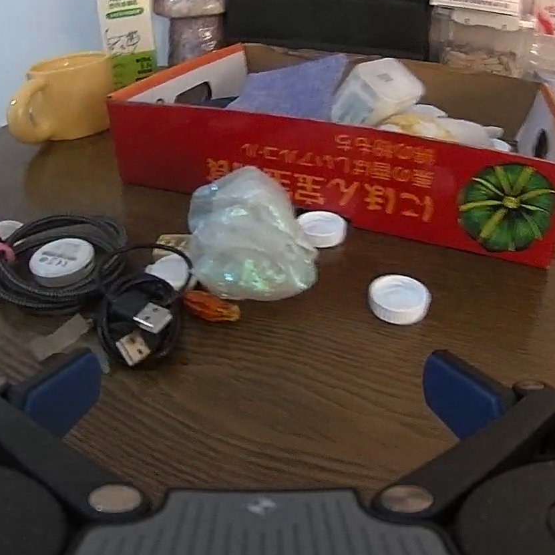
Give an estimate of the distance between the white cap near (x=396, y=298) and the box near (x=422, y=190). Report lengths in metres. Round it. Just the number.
0.08
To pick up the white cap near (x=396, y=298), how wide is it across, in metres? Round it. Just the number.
0.03
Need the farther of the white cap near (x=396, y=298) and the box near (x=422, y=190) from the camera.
box
